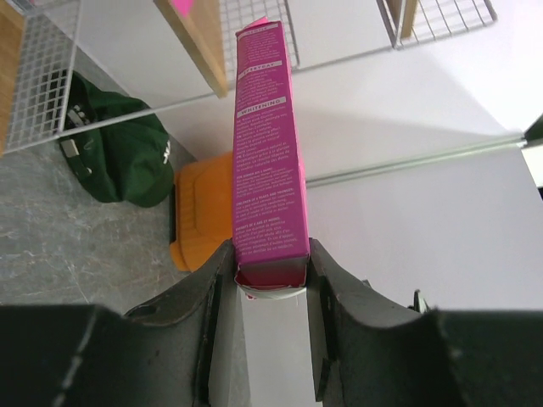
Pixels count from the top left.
Is the pink toothpaste box at (267, 144) nearer the camera than the spot at (506, 72) is? (yes/no)
Answer: Yes.
From the camera's viewpoint, is the spot at (525, 131) closer in than the spot at (125, 150)? (yes/no)
Answer: No.
For this image, determine the depth of the spot at (465, 121).
Answer: The camera is 90 centimetres from the spot at (465, 121).
Between the spot at (114, 78) and the pink toothpaste box at (267, 144), what's the distance?
Answer: I'd say 54 centimetres.
So how far away from us is the spot at (164, 305) in this picture?
Answer: 8 centimetres from the camera.
Not the pixel distance, the real one: how far is the spot at (164, 305) from the spot at (365, 393)?
Answer: About 5 centimetres, straight-line.
Would the spot at (114, 78) be farther from the viewpoint than the spot at (365, 393)? (yes/no)
Answer: Yes.
how far is it the spot at (525, 131) to the spot at (465, 121)
Answer: 27 centimetres or so.
